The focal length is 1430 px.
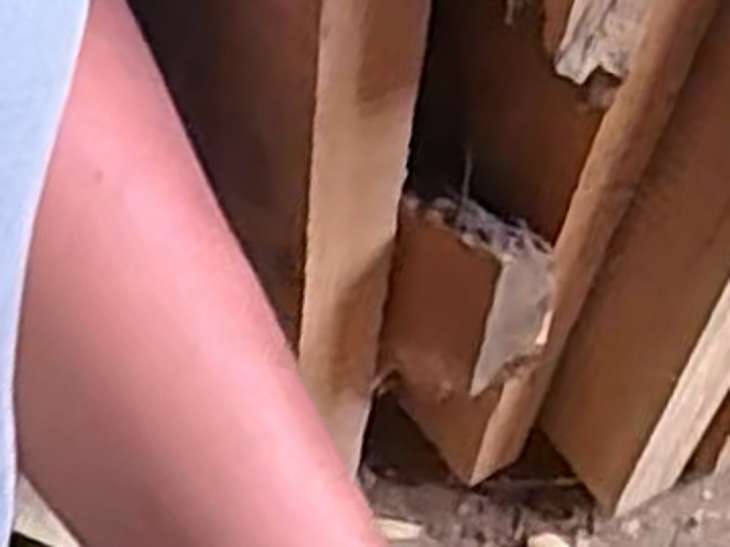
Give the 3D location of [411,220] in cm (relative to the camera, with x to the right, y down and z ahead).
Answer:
(1.4, -1.5, 41.1)

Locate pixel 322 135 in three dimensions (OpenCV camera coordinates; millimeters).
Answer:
(-10, -35, 355)

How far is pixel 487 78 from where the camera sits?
0.418m

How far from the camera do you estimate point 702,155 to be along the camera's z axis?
39.9cm

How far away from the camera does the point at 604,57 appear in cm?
32.8

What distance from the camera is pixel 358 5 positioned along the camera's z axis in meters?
0.327

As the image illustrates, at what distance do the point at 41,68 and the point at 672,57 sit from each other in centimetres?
25.7

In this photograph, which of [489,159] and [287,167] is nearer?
[287,167]

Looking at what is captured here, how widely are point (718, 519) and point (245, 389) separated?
33.6cm

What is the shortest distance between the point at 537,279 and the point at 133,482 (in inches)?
6.43

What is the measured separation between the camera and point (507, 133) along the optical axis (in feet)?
1.413

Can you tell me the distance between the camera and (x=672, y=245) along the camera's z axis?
1.401ft

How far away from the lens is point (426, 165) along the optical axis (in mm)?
439

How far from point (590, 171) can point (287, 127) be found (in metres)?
0.085

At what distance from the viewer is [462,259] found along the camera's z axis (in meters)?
0.397

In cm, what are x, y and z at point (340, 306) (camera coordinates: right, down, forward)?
(-0.7, 0.9, 42.4)

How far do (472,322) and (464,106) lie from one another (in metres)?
0.066

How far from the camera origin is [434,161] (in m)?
0.438
